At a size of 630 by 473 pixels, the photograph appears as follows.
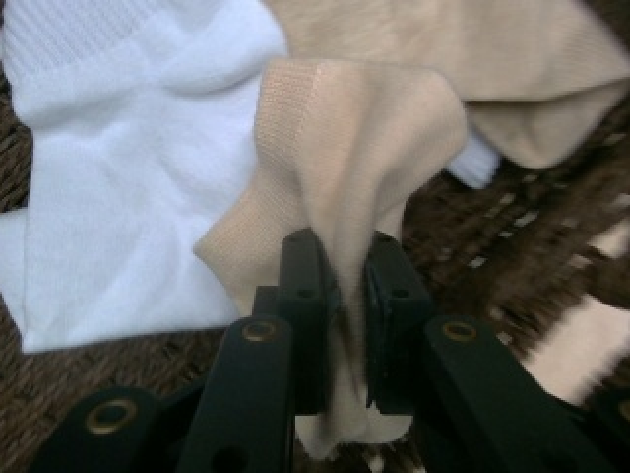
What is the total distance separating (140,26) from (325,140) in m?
0.08

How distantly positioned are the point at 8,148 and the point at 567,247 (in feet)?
0.63

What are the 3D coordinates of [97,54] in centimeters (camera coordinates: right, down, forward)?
(-6.8, -5.7, 13.0)

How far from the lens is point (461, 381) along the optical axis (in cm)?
6.0

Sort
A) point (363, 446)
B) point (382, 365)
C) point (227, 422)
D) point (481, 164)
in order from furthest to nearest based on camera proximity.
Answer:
point (481, 164) > point (363, 446) > point (382, 365) > point (227, 422)

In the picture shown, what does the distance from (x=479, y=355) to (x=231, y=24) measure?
12.1 cm

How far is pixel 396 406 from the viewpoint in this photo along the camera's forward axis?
0.08 m

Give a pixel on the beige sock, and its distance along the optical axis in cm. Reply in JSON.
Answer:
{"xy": [351, 138], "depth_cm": 9.6}

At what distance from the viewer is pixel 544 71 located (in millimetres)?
149

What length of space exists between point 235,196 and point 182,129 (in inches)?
1.14

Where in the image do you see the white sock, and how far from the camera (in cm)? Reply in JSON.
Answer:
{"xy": [125, 186], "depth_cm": 14.4}

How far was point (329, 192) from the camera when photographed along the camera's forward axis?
3.79 inches

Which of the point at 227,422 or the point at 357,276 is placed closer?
the point at 227,422

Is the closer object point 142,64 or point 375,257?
point 375,257

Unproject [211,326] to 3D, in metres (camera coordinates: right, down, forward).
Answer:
(-0.037, 0.032, 0.150)

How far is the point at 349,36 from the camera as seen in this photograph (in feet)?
0.48

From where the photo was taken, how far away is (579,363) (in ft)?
0.39

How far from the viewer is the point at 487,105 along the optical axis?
0.520ft

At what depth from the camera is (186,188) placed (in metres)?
0.15
